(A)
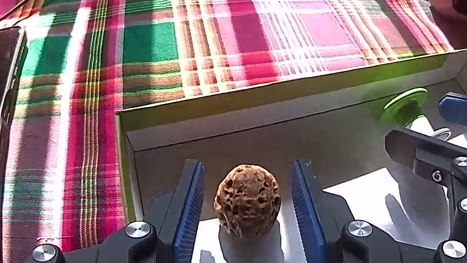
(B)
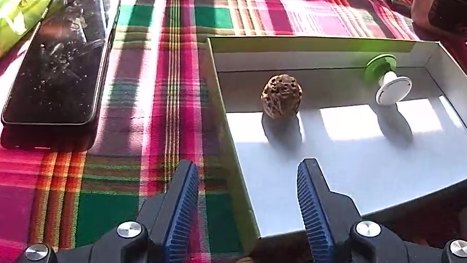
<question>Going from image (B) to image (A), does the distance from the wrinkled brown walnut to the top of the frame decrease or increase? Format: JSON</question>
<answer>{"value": "increase"}</answer>
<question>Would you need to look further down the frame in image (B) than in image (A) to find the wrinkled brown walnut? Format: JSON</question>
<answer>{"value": "no"}</answer>
